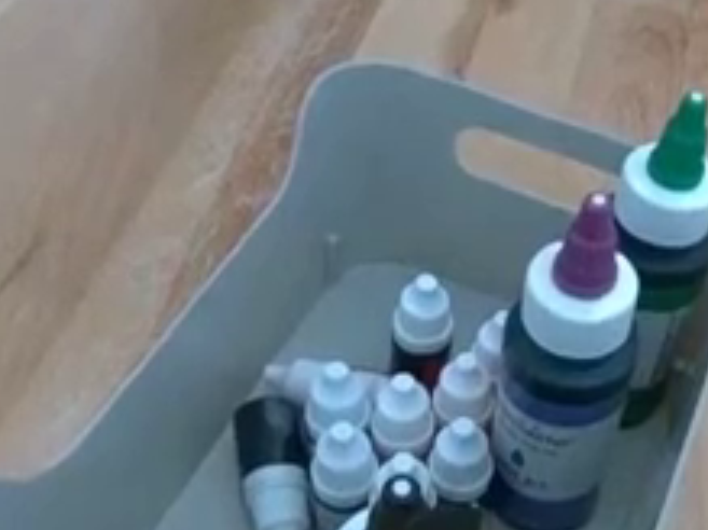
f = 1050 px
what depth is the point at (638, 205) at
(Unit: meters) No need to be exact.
0.26 m

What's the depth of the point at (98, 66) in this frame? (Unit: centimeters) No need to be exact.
45 cm

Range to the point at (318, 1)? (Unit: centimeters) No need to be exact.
49 cm

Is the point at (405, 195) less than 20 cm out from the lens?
No

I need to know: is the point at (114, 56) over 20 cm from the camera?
Yes

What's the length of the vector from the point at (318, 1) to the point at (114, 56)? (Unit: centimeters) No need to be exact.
9 cm

